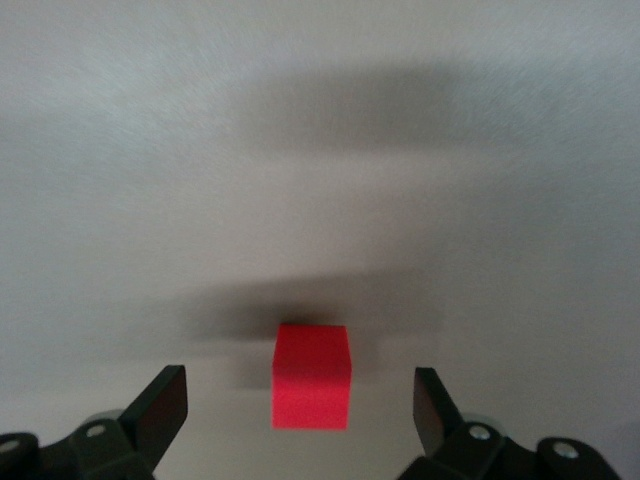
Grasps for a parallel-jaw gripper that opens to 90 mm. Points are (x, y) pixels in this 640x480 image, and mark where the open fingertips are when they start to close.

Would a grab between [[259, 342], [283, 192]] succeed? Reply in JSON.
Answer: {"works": false, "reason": "finger_hits_object"}

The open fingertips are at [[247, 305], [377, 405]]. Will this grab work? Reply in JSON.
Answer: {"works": true}

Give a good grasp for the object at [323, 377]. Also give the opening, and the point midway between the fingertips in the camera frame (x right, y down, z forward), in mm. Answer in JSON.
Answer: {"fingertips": [[254, 365], [369, 366]], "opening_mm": 55, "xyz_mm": [-5, 58, 184]}

